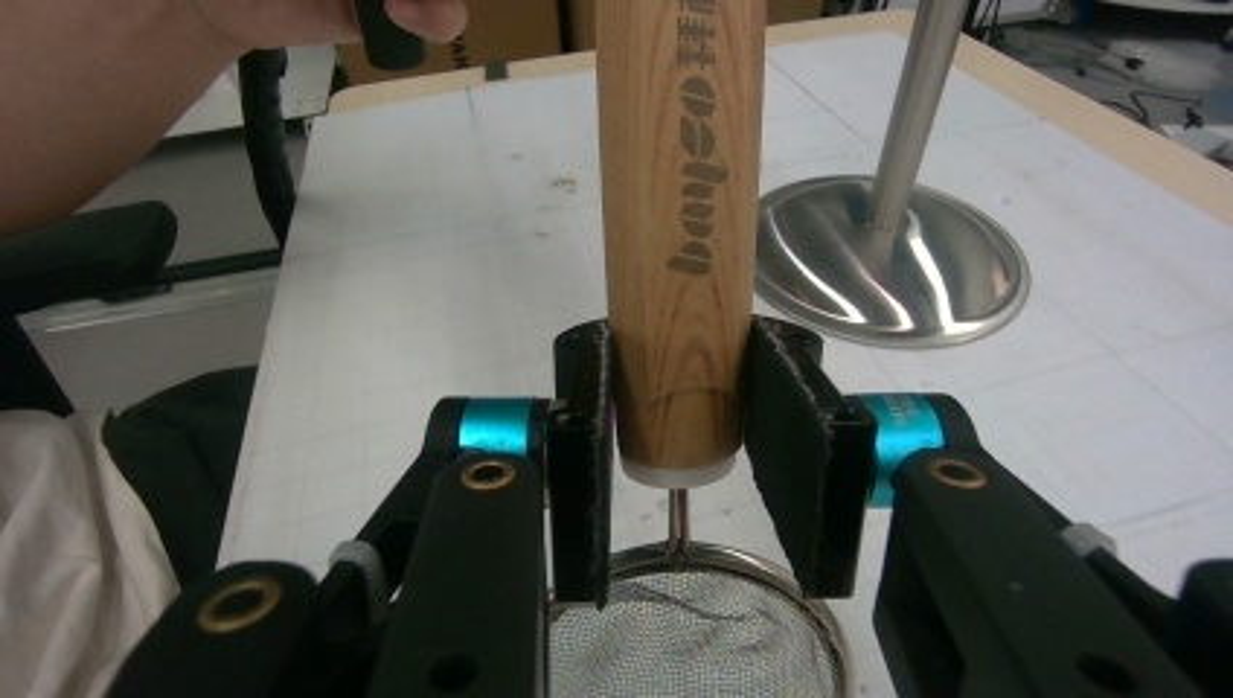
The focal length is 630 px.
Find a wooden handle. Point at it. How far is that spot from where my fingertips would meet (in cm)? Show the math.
Where the fingertips would meet: at (665, 385), depth ≈ 11.2 cm
Wooden handle: at (679, 47), depth ≈ 8.3 cm
Ahead = object depth − fingertip depth = 8.3 − 11.2 = -2.9 cm
Right of the fingertips ≈ 0.0 cm
Down from the fingertips ≈ -4.6 cm
Total distance = √(ahead² + right² + down²) = √((-2.9)² + 0.0² + (-4.6)²) = 5.4 cm
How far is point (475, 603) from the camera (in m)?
0.05
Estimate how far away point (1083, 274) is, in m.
0.32
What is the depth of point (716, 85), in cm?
8.5
